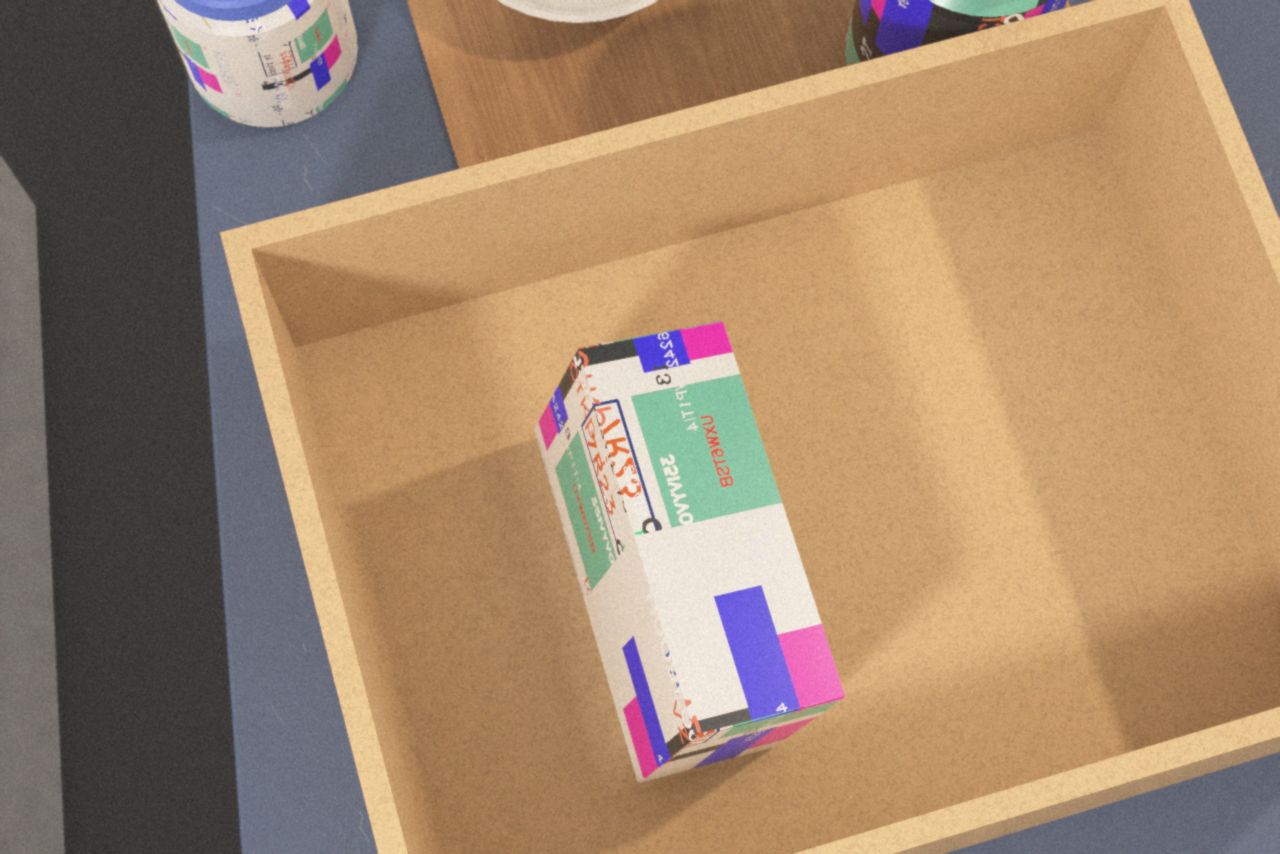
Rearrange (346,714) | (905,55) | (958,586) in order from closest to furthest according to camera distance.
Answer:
(346,714), (905,55), (958,586)

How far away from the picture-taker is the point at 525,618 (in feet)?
2.89

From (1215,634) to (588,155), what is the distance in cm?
33.7

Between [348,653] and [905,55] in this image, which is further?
[905,55]

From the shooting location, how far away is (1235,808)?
863 millimetres

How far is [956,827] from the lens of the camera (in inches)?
29.18

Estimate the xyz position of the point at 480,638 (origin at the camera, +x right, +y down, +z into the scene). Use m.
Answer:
(-0.068, 0.090, 0.877)

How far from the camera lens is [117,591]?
1.58 m

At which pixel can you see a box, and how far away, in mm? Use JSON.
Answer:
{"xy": [684, 551], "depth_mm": 788}

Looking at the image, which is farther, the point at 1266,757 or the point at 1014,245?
the point at 1014,245

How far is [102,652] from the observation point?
156.3cm

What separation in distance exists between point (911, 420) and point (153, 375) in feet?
2.88

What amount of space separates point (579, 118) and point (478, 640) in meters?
0.25

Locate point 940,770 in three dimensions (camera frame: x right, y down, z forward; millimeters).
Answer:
(126, 144, 864)

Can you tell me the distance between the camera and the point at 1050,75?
2.863 ft

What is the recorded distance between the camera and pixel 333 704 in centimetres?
87.2

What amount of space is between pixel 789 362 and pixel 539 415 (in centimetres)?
11.3

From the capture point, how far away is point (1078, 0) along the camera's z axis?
973mm
